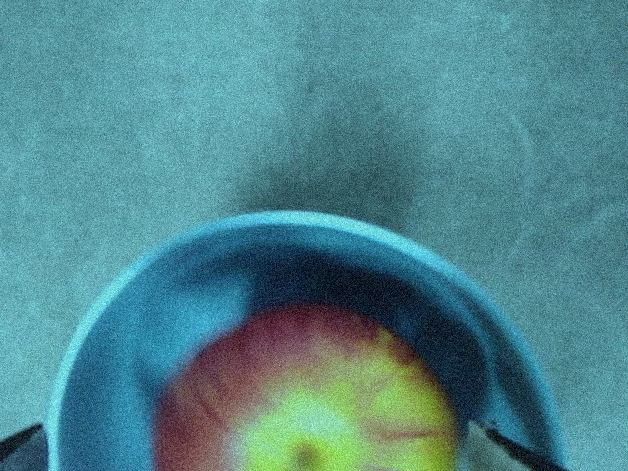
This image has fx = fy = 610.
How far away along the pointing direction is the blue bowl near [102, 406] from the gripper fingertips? ~3.2 centimetres
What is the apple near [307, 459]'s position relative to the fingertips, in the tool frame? Right: 0.9 centimetres, then down: 0.2 centimetres, then back: 0.4 centimetres
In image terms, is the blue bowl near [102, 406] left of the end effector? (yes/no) Yes
